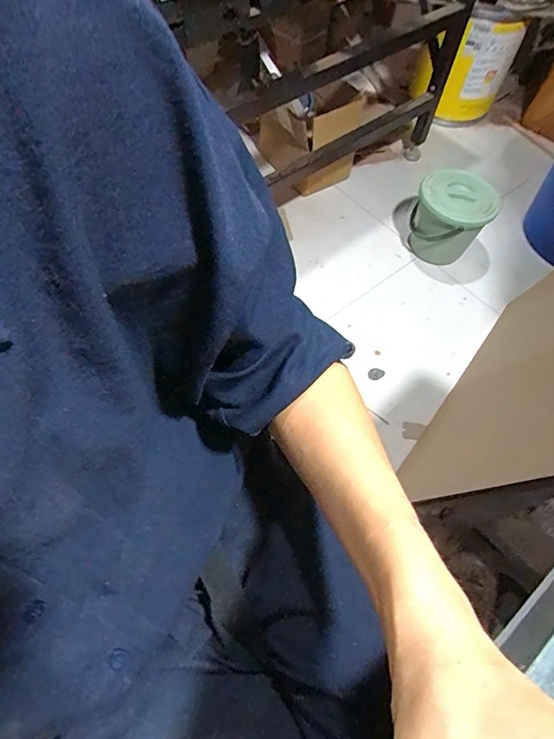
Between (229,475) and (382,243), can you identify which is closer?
(229,475)

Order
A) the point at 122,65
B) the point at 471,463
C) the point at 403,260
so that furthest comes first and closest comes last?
the point at 403,260, the point at 471,463, the point at 122,65

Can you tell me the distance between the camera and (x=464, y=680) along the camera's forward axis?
0.488ft

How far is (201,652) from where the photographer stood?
34.5cm

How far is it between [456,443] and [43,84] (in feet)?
3.871

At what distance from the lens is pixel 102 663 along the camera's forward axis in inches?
11.21

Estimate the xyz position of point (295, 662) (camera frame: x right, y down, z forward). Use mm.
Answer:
(14, 219, 320)

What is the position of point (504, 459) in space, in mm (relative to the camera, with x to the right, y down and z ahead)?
(538, 213, 1014)

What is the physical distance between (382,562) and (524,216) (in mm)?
1703

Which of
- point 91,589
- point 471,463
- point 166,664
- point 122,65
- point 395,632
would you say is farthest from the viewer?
point 471,463

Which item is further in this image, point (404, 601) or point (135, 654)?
point (135, 654)

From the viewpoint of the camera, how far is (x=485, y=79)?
1625mm

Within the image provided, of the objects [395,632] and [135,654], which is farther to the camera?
[135,654]

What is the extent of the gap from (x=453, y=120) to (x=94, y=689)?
6.959 feet

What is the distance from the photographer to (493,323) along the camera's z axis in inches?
47.99

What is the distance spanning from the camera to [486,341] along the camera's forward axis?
1154mm

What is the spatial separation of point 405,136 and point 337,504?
5.833 ft

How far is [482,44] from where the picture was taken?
5.180ft

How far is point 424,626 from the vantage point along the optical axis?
0.563ft

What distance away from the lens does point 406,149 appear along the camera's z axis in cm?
168.9

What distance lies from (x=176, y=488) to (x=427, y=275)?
1.202 meters

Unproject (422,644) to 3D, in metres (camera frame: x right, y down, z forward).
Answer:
(0.056, 0.106, 0.166)
